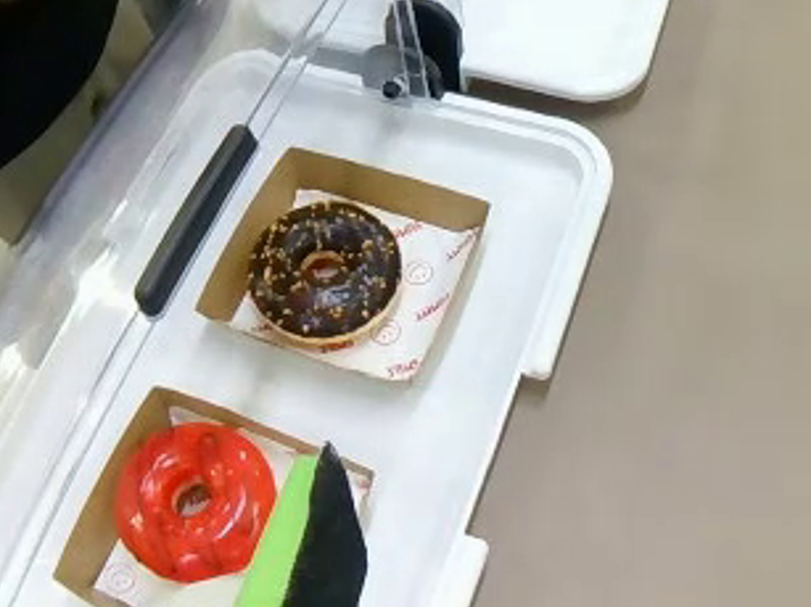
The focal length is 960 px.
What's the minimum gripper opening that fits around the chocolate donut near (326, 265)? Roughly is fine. ~9 cm
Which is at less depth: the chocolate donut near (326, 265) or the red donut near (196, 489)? The red donut
